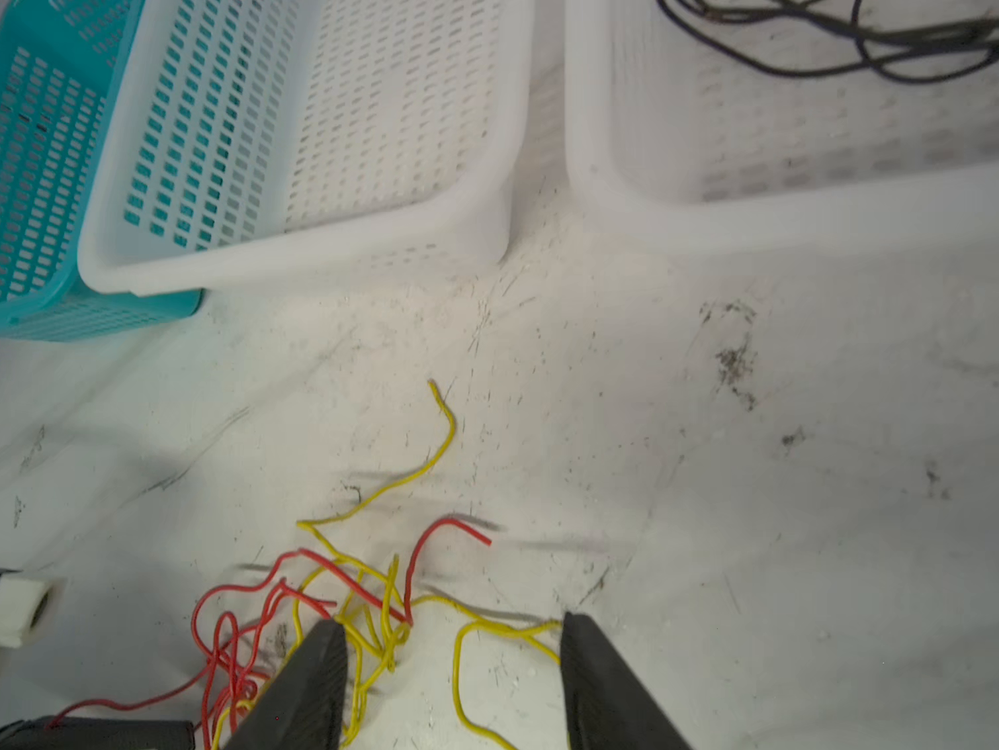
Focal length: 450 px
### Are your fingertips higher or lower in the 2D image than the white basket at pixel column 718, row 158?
Lower

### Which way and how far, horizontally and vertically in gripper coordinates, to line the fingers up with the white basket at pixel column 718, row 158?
Right 13 centimeters, up 8 centimeters

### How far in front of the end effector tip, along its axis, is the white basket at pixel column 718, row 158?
18 centimeters

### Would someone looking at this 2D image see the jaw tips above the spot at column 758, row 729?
Yes

